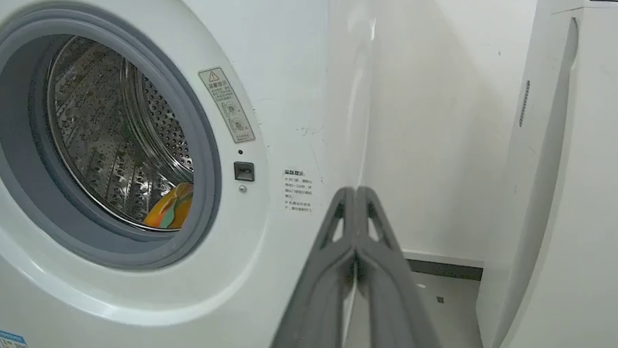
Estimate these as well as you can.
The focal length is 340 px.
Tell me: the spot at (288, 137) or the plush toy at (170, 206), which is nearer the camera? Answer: That would be the spot at (288, 137).
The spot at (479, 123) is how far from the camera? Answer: Depth: 0.782m.
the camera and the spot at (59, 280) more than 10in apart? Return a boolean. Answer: True
